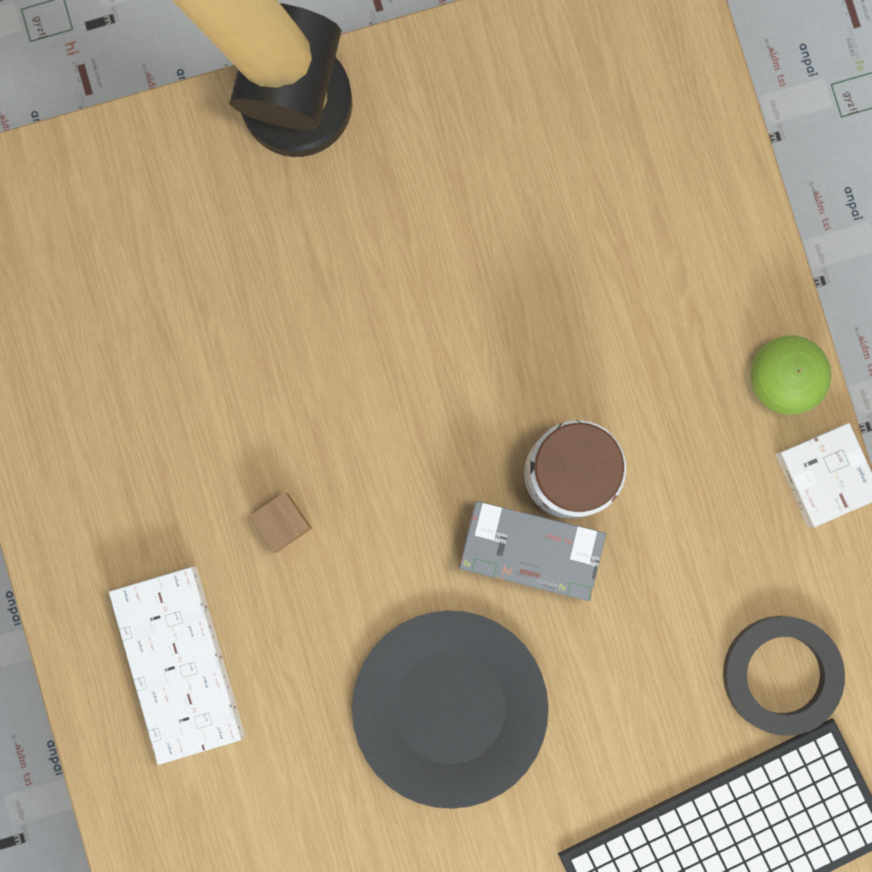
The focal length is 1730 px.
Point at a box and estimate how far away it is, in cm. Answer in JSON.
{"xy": [532, 550], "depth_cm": 164.5}
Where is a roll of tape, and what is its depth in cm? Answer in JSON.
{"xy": [825, 688], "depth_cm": 168.3}
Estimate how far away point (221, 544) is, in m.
1.717
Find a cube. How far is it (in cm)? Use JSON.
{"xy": [280, 522], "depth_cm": 167.6}
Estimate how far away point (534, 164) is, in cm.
174.2
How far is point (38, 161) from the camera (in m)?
1.743
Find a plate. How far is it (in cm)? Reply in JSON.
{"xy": [450, 709], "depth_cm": 170.2}
